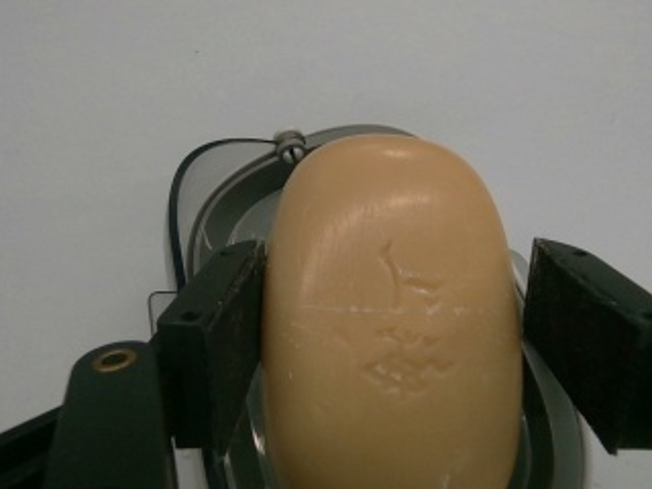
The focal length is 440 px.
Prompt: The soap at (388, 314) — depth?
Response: approximately 8.0 cm

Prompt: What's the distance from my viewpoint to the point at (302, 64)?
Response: approximately 22.9 cm

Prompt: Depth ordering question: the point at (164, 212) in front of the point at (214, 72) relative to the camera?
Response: yes

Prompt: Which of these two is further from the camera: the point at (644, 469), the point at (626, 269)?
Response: the point at (626, 269)

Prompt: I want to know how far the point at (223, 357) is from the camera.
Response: approximately 7.3 cm

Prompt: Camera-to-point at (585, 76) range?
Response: approximately 22.2 cm

